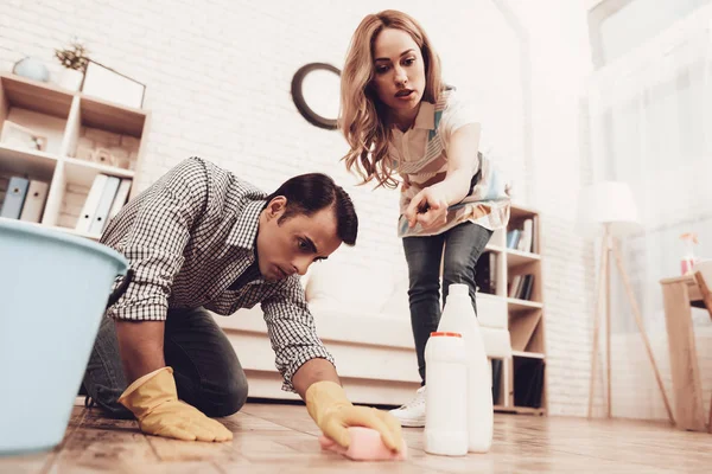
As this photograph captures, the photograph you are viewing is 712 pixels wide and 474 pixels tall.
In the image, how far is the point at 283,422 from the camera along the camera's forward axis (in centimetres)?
138

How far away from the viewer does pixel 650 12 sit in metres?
3.75

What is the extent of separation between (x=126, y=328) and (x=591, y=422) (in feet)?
8.17

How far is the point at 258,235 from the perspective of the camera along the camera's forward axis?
45.3 inches

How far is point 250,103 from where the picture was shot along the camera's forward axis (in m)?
3.18

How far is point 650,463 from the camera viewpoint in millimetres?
934

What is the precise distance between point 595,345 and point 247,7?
3.11 m

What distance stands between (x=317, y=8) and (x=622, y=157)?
241 cm

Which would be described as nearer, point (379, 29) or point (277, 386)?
point (379, 29)

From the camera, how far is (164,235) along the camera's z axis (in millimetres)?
984

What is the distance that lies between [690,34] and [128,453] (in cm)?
395

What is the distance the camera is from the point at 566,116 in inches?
167

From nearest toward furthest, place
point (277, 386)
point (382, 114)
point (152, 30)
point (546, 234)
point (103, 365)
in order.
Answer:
point (103, 365) < point (382, 114) < point (277, 386) < point (152, 30) < point (546, 234)

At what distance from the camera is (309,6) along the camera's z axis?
11.6ft

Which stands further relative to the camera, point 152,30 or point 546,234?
point 546,234

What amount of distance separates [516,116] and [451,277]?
3199 millimetres

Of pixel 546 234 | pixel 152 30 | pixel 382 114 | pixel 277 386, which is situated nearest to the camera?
pixel 382 114

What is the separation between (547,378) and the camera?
3.50 meters

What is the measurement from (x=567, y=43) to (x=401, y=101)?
367 cm

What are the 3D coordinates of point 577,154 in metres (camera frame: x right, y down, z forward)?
(1.81, -0.67, 4.20)

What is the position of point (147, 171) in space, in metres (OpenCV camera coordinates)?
(-1.15, -0.36, 2.83)

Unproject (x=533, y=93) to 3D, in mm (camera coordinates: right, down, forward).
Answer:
(1473, -1197, 4273)

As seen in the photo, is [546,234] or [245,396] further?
[546,234]
